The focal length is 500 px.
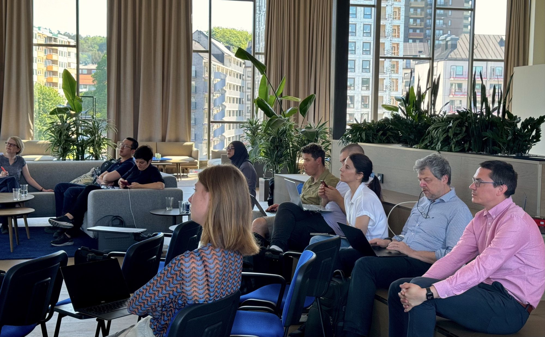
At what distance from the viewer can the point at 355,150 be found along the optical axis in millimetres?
4262

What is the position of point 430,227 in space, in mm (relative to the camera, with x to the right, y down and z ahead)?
(945, 350, 2998)

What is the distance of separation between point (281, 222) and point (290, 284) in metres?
1.56

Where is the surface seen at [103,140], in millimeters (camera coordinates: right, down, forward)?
(-2661, -440, 7922)

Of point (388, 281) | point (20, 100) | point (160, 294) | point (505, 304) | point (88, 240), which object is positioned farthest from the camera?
point (20, 100)

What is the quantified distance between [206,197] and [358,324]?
1264 mm

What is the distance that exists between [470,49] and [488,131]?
9545mm

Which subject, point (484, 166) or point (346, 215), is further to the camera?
point (346, 215)

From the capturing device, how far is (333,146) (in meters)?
5.90

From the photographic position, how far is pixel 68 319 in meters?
3.55

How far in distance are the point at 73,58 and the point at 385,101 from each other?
24.6 ft

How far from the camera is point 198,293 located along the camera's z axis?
5.91ft

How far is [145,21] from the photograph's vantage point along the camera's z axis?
37.3ft

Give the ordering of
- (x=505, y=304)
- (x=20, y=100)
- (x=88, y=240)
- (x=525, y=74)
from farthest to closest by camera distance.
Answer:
(x=20, y=100), (x=525, y=74), (x=88, y=240), (x=505, y=304)

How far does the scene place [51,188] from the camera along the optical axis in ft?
22.3

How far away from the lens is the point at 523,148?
11.4 feet

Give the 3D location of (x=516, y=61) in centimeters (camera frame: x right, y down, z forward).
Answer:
(581, -255, 1198)

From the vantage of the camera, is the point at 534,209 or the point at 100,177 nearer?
the point at 534,209

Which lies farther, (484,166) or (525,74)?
(525,74)

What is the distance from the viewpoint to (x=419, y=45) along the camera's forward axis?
12.3m

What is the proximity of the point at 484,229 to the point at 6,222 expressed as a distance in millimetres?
5728

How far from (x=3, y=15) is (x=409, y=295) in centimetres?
1146

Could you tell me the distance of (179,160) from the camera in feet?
36.0
